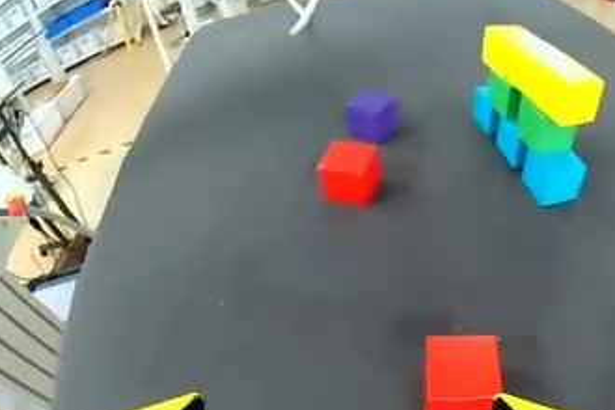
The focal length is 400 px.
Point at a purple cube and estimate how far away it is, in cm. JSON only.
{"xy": [369, 116], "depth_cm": 27.7}
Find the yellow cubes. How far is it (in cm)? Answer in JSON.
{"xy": [539, 69], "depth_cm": 19.7}
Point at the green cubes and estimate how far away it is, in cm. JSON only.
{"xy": [543, 123], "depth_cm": 21.3}
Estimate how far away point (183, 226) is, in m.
0.26
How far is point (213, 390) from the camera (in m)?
0.19
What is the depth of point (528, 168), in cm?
24.6
